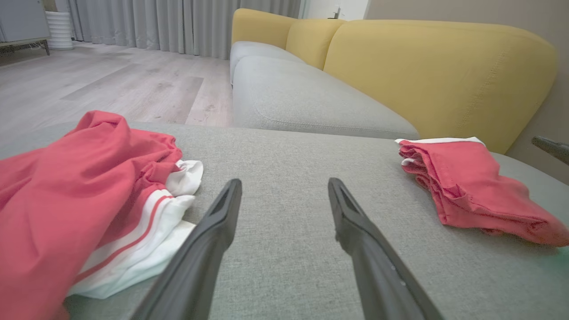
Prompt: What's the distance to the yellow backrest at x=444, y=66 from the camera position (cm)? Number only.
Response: 67.1

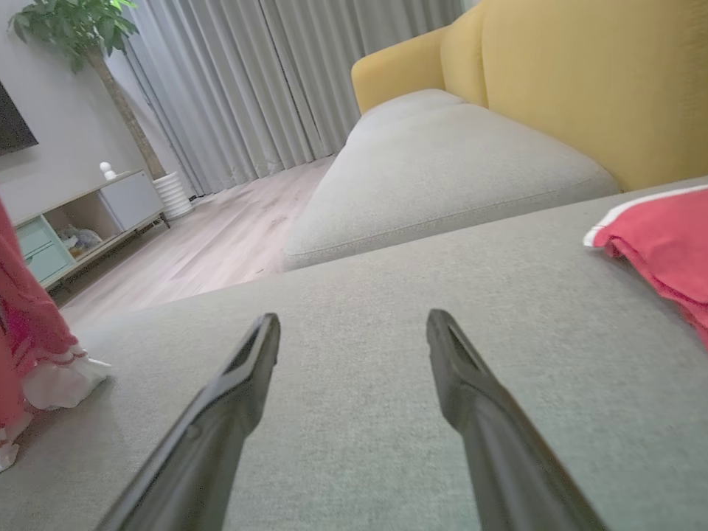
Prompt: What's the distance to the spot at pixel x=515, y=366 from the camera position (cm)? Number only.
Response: 20.1

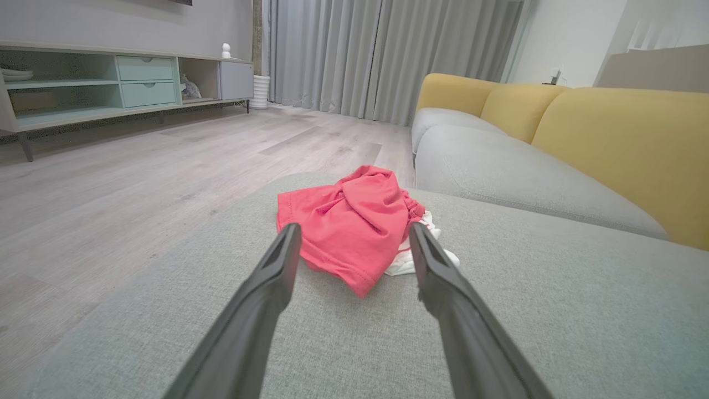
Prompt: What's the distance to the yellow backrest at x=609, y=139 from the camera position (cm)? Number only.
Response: 94.2

